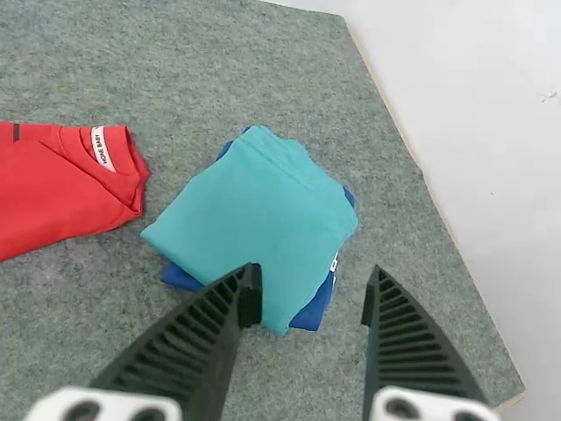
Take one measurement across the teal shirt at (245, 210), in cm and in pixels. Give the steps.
Physical size ~ 13.9 cm
Edge pixels: (199, 173), (325, 273)
Size in pixels = sqrt((325 - 199)**2 + (273 - 173)**2) = 161 px
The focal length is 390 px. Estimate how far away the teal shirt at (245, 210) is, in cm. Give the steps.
Distance from the camera = focal length * physical size / size in pixels = 390 * 13.9 / 161 = 33.7 cm
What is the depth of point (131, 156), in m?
0.363
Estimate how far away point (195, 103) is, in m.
0.443
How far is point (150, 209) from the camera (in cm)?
36.6
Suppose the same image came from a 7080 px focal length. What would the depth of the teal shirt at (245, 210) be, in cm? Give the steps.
Distance from the camera = focal length * physical size / size in pixels = 7080 * 13.9 / 161 = 611.3 cm
